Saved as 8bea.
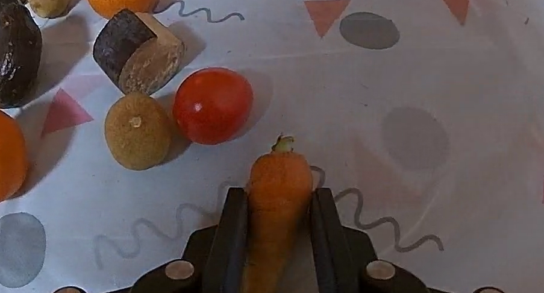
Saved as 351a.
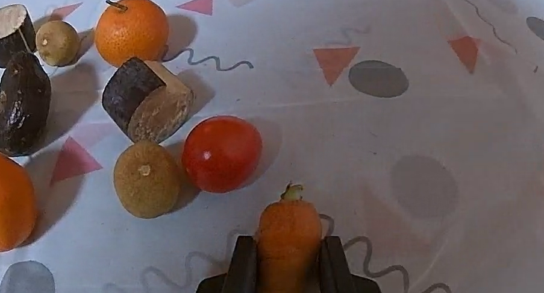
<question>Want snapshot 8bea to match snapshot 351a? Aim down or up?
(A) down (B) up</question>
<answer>B</answer>
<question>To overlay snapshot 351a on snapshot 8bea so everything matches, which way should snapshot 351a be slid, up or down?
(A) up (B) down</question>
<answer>A</answer>
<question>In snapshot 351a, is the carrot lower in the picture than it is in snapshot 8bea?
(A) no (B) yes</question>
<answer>B</answer>
